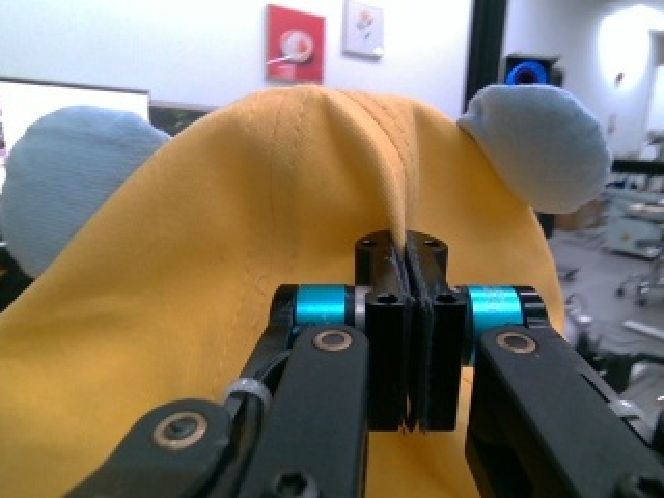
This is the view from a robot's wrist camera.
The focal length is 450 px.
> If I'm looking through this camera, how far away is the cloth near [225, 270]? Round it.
6 inches
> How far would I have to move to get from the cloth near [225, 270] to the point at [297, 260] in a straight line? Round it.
1 inch
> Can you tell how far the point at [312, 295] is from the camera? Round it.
3 inches
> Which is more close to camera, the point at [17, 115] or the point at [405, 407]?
the point at [405, 407]
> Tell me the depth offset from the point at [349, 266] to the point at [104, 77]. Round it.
99 inches
